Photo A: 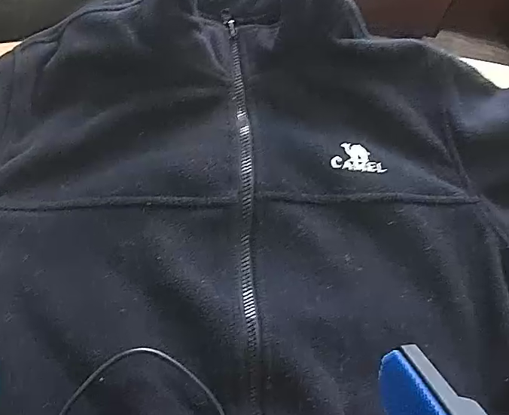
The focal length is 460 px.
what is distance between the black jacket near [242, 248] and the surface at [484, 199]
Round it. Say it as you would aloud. twenty-three centimetres
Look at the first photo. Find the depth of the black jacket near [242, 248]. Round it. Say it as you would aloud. thirty-four centimetres
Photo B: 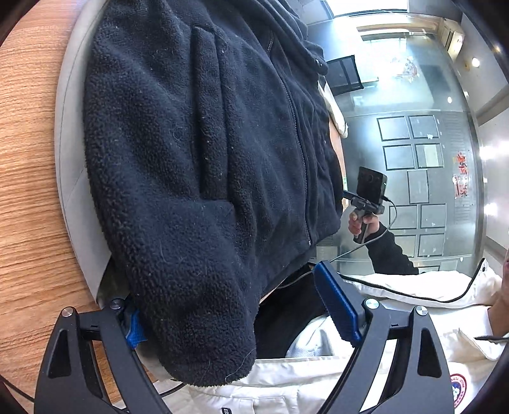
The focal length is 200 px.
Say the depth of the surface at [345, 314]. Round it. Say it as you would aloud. seven centimetres
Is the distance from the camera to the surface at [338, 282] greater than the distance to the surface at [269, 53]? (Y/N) N
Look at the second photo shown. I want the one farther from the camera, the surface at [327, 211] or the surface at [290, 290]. the surface at [290, 290]
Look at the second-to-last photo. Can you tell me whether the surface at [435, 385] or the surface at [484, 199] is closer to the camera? the surface at [435, 385]
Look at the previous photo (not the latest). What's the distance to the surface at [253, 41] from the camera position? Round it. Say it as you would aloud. forty-one centimetres
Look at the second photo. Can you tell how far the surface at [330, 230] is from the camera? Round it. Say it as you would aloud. thirty-one centimetres
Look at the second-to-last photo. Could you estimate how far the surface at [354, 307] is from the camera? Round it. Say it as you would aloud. thirty-four centimetres
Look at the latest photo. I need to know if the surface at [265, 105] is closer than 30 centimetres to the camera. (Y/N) Y
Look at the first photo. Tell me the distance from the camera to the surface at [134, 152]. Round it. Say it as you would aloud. thirty-seven centimetres
